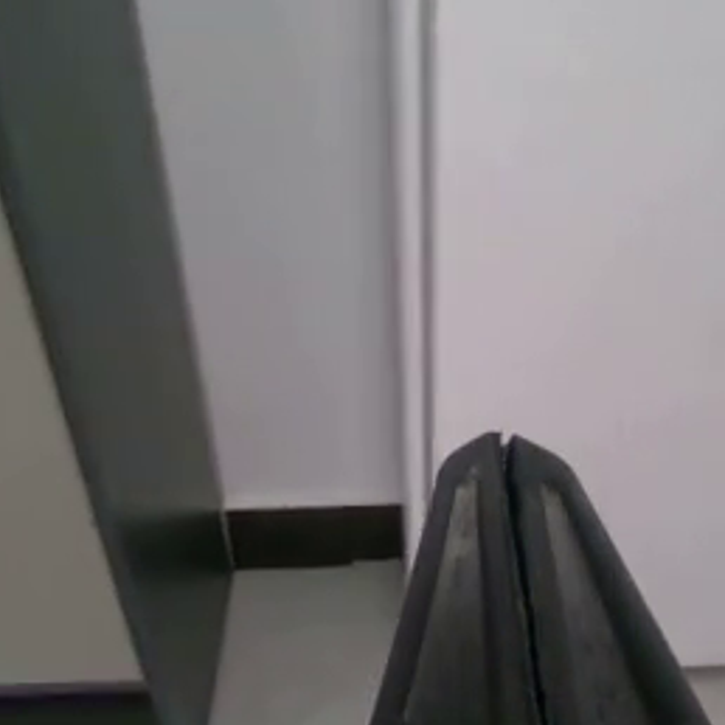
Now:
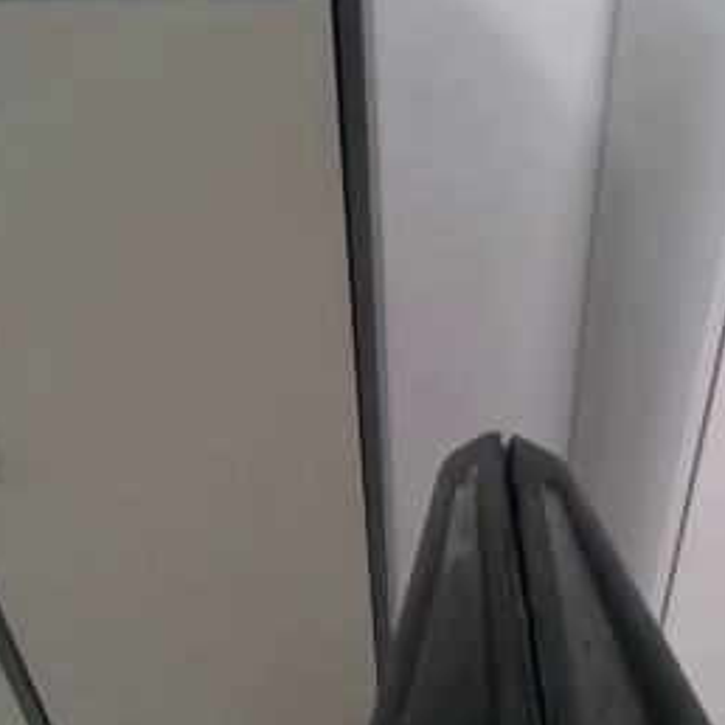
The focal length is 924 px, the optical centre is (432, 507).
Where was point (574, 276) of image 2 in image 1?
[367, 36]
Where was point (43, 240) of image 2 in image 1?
out of view
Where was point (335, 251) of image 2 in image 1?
out of view
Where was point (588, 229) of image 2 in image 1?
out of view
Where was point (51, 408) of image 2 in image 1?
out of view
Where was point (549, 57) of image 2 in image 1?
out of view
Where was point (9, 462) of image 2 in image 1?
out of view
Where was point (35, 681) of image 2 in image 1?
out of view
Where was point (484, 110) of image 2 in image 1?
out of view
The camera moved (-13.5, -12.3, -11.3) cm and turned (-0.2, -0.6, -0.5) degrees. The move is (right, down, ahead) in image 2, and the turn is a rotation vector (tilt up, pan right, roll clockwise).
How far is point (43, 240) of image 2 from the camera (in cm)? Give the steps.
Same point in image 1: out of view, so can't triangulate
Depth by eye ≈ 38.6 cm
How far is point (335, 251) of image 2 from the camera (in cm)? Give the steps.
Same point in image 1: out of view, so can't triangulate
Depth by eye ≈ 39.7 cm
